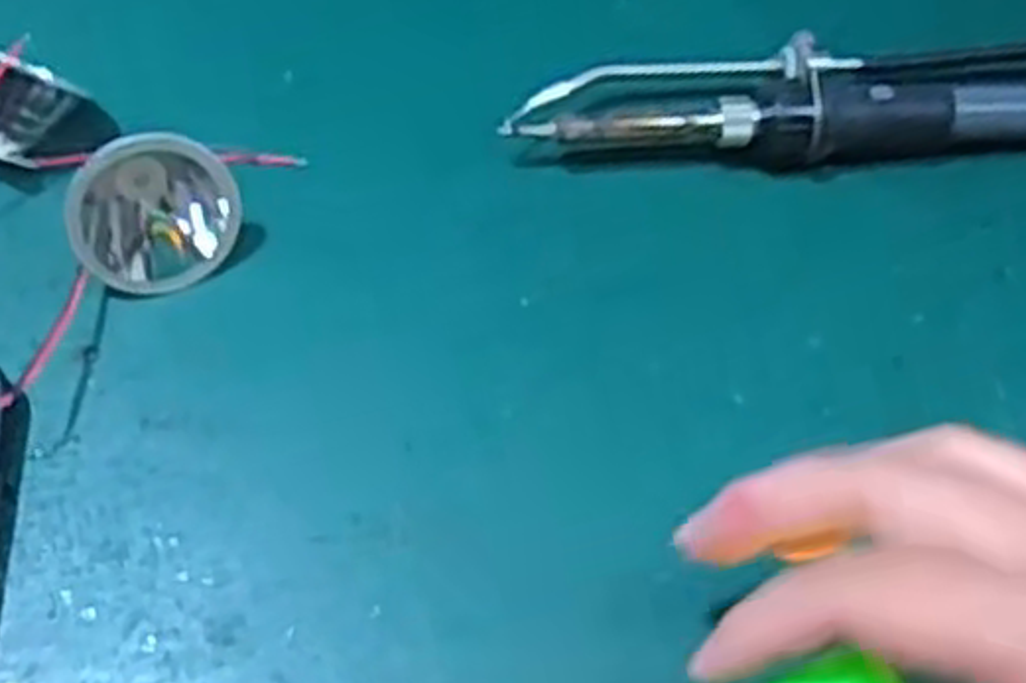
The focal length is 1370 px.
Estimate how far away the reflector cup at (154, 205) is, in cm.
36.4
